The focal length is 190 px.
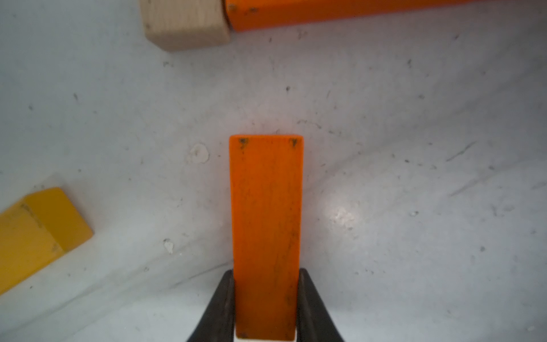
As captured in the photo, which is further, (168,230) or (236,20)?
(168,230)

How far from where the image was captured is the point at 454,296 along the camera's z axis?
0.300 feet

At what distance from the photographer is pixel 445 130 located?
0.077m

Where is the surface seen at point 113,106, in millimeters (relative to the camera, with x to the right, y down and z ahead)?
(-66, -26, 83)

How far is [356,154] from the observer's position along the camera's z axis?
81 mm

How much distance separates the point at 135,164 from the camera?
88 millimetres

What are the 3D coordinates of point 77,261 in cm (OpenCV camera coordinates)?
(-9.8, 4.5, 10.1)

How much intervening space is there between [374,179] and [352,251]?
0.033 metres

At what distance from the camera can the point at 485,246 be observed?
86 millimetres

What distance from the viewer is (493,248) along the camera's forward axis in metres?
0.086

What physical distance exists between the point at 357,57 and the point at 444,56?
3.2cm

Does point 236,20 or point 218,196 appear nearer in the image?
point 236,20

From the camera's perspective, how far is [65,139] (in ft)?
0.287

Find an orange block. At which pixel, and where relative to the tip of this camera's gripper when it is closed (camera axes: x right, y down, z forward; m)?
[266, 221], offset (0.000, -0.031, -0.018)

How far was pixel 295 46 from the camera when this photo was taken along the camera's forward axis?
7.4 cm

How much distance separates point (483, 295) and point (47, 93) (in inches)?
8.51

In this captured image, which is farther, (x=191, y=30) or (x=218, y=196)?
(x=218, y=196)

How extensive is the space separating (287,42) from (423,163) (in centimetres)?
7.3
